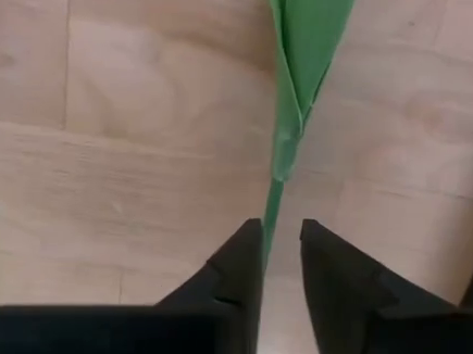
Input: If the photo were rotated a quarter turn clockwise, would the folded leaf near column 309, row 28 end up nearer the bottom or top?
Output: Bottom
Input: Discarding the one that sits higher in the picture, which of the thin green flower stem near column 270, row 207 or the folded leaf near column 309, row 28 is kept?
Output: The thin green flower stem
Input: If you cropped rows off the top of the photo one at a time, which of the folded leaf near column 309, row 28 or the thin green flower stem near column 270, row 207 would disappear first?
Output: The folded leaf
